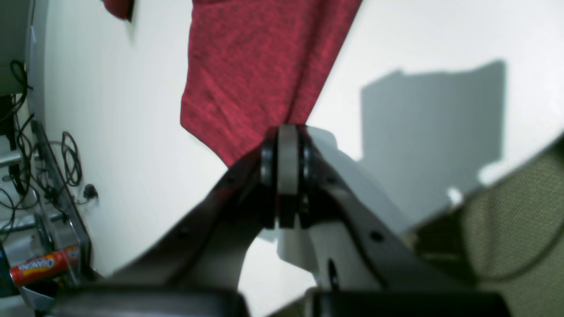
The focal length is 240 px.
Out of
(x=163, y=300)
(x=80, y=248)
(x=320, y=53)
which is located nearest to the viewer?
(x=163, y=300)

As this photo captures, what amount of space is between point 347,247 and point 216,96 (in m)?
0.135

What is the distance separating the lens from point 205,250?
61mm

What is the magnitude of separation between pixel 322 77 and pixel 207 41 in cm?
8.5

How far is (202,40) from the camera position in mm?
157

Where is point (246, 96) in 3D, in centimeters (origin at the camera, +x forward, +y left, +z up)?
(14.9, 2.5, 4.1)

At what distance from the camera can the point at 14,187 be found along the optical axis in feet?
1.691

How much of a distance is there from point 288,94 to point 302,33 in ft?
0.099

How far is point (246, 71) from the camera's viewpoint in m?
0.145

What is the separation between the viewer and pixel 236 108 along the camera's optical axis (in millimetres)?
156

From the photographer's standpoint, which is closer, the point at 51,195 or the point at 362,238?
the point at 362,238

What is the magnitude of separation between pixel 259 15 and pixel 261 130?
0.063 metres

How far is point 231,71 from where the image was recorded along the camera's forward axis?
0.497 feet

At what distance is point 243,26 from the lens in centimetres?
13.8

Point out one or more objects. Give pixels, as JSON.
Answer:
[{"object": "small orange-labelled package", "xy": [41, 266]}]

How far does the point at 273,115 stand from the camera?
0.140 m

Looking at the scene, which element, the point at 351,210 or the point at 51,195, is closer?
the point at 351,210

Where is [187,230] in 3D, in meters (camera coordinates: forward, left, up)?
(0.064, 0.027, -0.019)
